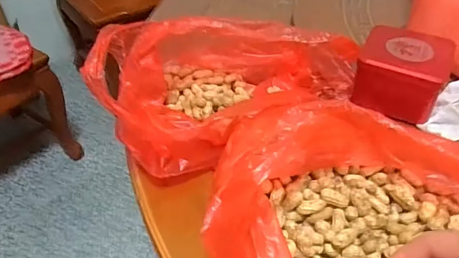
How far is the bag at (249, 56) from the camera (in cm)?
52.0
